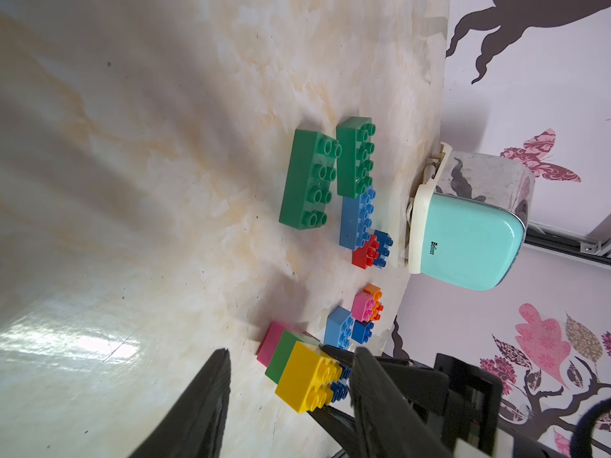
Input: Work out how far point <76, 424> is from point <541, 208>. Measure in inches.
Output: 39.0 in
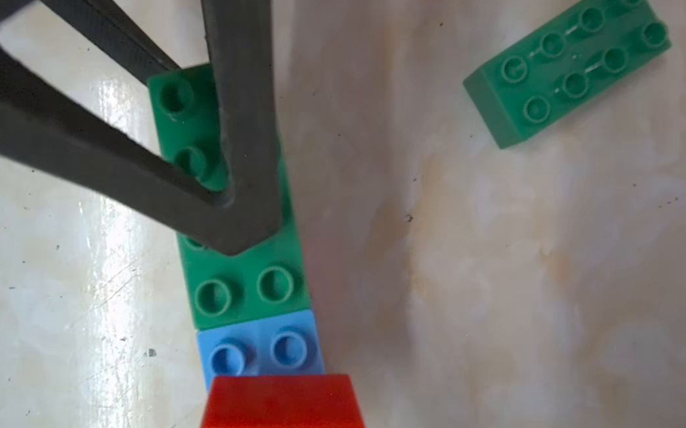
Input: Work out how far point <405, 403> is from point <97, 333>. Measure in inches.
Output: 5.4 in
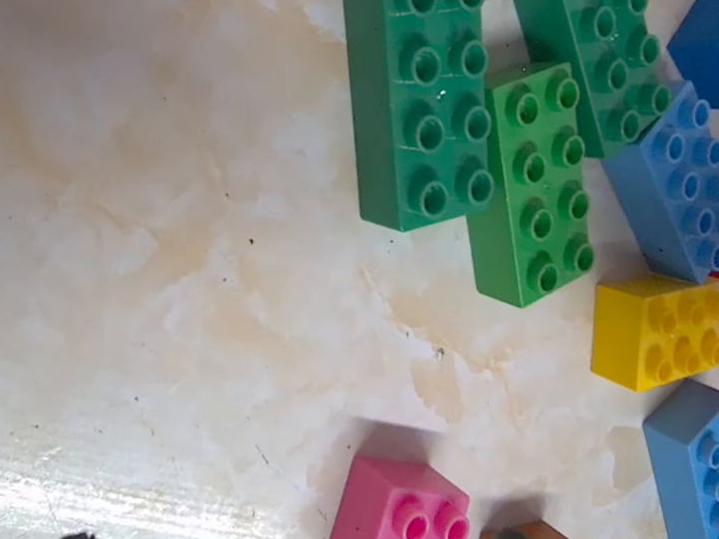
Input: Work out how far point <512, 274> is from point <89, 523>. Measure in inches.
Output: 5.1 in
